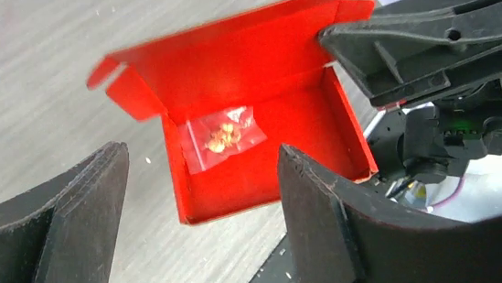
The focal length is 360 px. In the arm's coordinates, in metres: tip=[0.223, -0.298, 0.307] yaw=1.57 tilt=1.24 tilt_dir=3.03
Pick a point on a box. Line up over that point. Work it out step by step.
Box: at (283, 101)
Going straight down, the gripper lands at: (121, 205)
Error right in the image ≈ 0.089 m
Error up in the image ≈ 0.061 m
Image right, in the arm's axes = (cos(yaw), sin(yaw)) = (cos(1.57), sin(1.57)) = (0.001, 1.000)
Image up, in the arm's axes = (-sin(yaw), cos(yaw)) = (-1.000, 0.001)
Move = error right * image right + error up * image up = 0.089 * (0.001, 1.000) + 0.061 * (-1.000, 0.001) = (-0.061, 0.089) m
Target = tip + move = (0.223, -0.298) + (-0.061, 0.089) = (0.162, -0.209) m
Length of the move = sqrt((-0.061)^2 + 0.089^2) = 0.108 m
Already lined up (within 0.02 m)? 0.108 >= 0.02, so no
